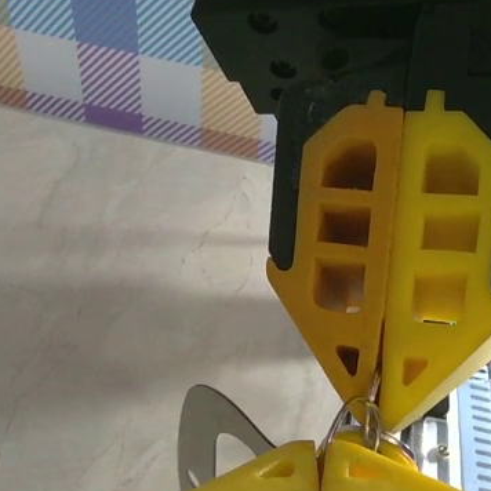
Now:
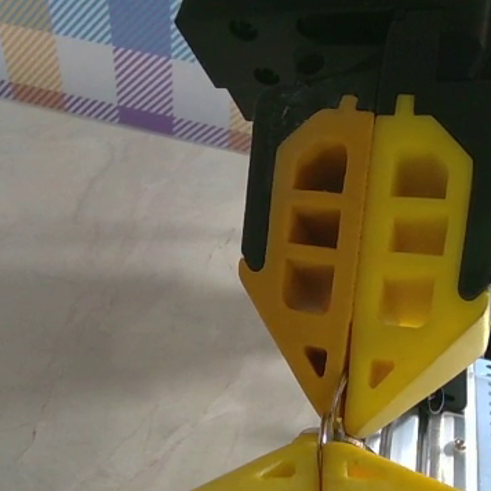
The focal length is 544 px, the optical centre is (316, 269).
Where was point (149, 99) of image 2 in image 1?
[116, 97]
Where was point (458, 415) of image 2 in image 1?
[441, 420]
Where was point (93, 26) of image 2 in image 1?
[54, 21]
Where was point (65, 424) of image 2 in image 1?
[32, 443]
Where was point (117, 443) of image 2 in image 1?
[88, 462]
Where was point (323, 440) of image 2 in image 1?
on the gripper
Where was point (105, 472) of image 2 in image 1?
out of view
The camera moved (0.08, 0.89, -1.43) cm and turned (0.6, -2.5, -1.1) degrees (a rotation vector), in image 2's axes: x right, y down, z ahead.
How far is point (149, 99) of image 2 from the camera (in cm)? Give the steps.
In image 1: (116, 97)
Lens distortion: small
With the camera's turn undone = (116, 97) rotated by (-0.6, 2.5, 1.1) degrees = (146, 102)
Parallax in x = 146 - 149 = -3 px, too small to triangulate
Depth by eye ≈ 80.2 cm
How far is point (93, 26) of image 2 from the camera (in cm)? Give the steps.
In image 1: (54, 21)
Lens distortion: small
With the camera's turn undone = (54, 21) rotated by (-0.6, 2.5, 1.1) degrees = (88, 28)
Parallax in x = 88 - 93 = -5 px, too small to triangulate
Depth by eye ≈ 74.8 cm
